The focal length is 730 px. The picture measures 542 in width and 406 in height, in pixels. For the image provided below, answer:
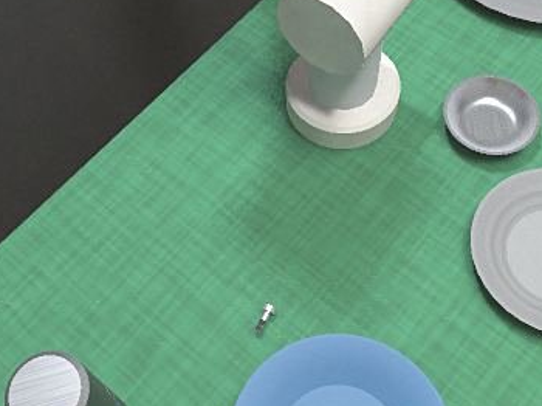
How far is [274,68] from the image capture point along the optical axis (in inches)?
28.17

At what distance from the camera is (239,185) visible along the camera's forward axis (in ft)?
2.165

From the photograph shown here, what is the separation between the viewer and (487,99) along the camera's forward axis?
0.683 m

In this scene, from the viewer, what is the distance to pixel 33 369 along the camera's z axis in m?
0.456

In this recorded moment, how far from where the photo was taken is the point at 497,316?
1.957ft
